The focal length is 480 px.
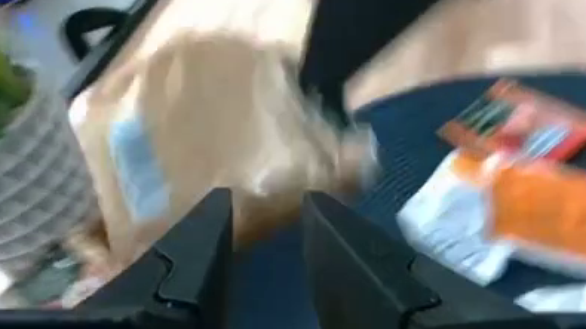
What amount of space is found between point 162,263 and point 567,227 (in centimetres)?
29.1

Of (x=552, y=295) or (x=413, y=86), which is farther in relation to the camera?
(x=413, y=86)

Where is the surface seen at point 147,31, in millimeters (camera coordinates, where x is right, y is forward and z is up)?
(-192, 605, 175)

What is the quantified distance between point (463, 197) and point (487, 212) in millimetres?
18

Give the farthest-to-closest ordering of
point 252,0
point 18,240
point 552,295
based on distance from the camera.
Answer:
point 252,0 > point 18,240 > point 552,295

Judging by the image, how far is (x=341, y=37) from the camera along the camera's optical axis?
130 mm

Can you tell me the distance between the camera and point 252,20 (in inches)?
22.10

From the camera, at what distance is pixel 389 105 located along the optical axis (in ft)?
1.348

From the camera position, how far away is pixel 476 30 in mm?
454

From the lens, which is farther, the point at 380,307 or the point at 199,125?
the point at 199,125

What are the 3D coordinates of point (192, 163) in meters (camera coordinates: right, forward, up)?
(-0.029, 0.133, 0.000)

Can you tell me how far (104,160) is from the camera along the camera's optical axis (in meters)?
0.138

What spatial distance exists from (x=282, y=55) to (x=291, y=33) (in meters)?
0.402

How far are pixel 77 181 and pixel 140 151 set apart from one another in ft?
0.803

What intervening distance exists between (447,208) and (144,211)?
9.37 inches

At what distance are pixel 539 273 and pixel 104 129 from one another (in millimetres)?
256

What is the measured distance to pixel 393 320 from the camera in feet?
0.216

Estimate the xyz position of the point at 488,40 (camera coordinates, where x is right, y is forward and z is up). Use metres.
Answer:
(0.171, 0.441, 0.110)

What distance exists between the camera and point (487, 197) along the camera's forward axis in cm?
32.4

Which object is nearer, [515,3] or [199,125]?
[199,125]

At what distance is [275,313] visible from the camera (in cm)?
30.9

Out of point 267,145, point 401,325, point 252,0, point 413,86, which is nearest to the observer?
point 401,325

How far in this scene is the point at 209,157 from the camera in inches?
5.23
